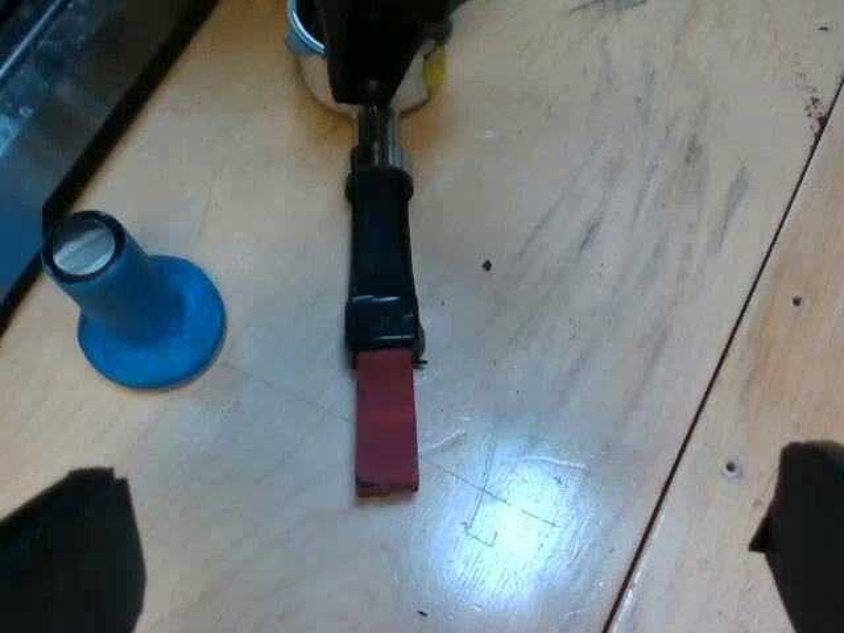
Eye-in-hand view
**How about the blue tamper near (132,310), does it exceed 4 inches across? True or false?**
False

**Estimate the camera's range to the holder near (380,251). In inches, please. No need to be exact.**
Around 11 inches

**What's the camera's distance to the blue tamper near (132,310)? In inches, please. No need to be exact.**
Around 10 inches

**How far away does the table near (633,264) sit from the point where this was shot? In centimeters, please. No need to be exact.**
Around 31 centimeters

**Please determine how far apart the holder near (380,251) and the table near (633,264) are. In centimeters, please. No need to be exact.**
Around 10 centimeters

